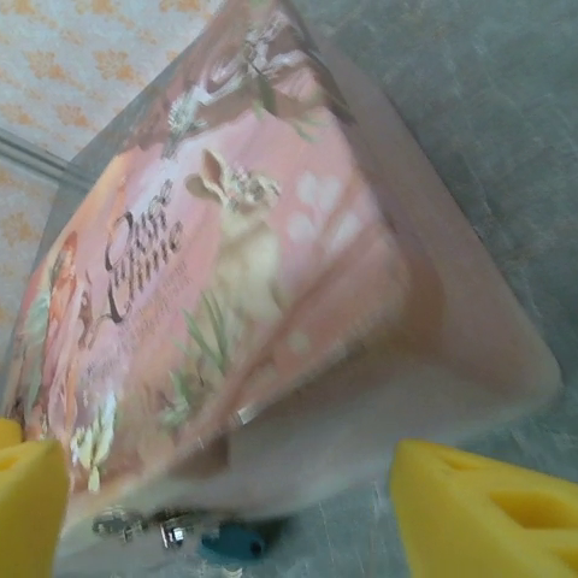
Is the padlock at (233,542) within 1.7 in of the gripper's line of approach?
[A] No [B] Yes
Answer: A
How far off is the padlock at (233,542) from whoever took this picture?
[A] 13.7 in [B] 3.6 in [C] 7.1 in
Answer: C
